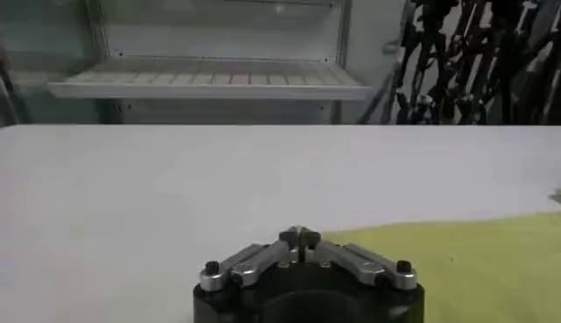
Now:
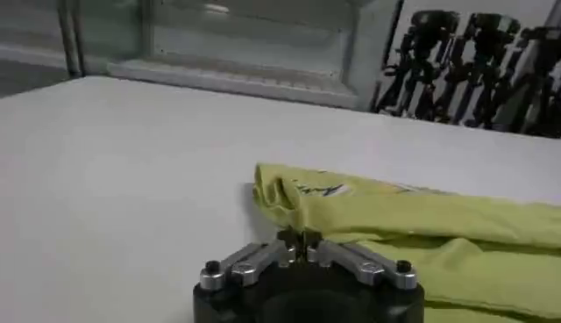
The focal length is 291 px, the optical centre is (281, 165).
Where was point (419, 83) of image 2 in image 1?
[431, 60]
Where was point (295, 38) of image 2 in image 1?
[279, 21]
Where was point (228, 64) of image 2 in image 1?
[203, 62]
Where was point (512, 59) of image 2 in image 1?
[526, 18]
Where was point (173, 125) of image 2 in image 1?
[141, 225]
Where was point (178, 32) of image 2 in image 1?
[137, 29]
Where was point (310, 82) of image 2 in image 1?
[305, 74]
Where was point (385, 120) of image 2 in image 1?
[442, 135]
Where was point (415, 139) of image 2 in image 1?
[505, 167]
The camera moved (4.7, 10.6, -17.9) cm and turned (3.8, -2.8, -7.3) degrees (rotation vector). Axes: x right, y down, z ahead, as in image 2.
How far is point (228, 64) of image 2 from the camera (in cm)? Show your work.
Same point in image 1: (203, 62)
Lens distortion: small
Without the rotation = (203, 62) rotated by (-3.8, 2.8, 7.3) degrees = (232, 76)
Parallax in y = 76 - 64 = 12 px
Pixels from centre = 76 - 165 = -89 px
Depth = (focal length * move down - pixels from centre * move ahead) / parallax = (291 * 10.6 - (-89) * (-17.9)) / 12 = (3084.6 - 1593.1) / 12 = 1491.5 / 12 = 124.3 cm
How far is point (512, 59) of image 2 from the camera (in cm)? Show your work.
Same point in image 1: (526, 18)
Lens distortion: small
Without the rotation = (526, 18) rotated by (-3.8, 2.8, 7.3) degrees = (560, 69)
Parallax in x = 560 - 512 = 48 px
Pixels from centre = 560 - 281 = 279 px
Depth = (focal length * move right - pixels from centre * move ahead) / parallax = (291 * 4.7 - 279 * (-17.9)) / 48 = (1367.7 - (-4994.1)) / 48 = 6361.8 / 48 = 132.5 cm
